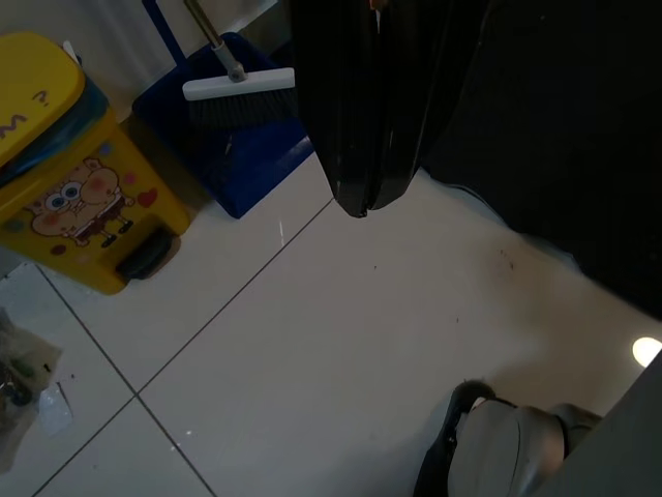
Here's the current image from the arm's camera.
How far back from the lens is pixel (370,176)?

about 0.080 metres

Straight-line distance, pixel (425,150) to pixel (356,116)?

about 0.015 metres

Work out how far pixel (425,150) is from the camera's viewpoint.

about 0.075 metres

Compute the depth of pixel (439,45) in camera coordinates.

about 0.061 metres

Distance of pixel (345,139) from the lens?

about 0.072 metres

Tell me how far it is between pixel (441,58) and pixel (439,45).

about 0.002 metres

